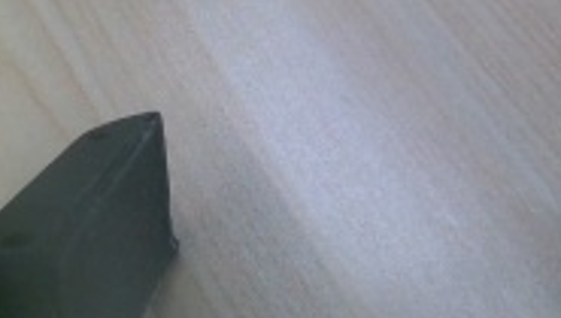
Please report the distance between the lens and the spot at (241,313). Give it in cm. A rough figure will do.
The camera is 11 cm from the spot at (241,313).
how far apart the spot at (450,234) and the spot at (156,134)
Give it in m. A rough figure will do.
roughly 0.05 m
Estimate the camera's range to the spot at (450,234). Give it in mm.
I'd say 106 mm.
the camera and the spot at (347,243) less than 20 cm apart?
Yes
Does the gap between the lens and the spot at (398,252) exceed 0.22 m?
No
